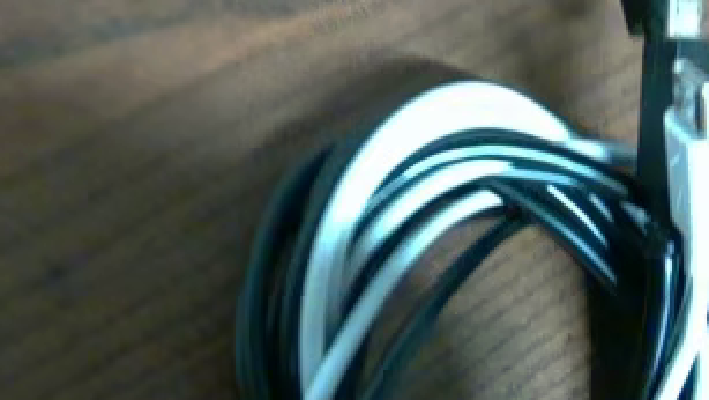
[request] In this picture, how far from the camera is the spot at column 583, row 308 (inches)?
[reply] ~5.1 inches
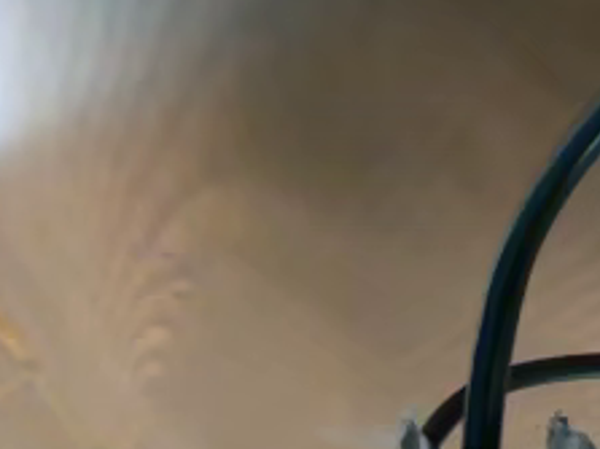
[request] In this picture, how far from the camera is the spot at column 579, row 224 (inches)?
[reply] ~6.1 inches
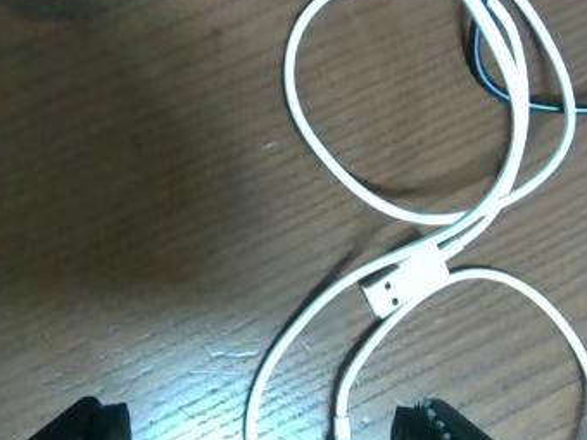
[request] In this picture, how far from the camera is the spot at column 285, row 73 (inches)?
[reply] ~6.5 inches
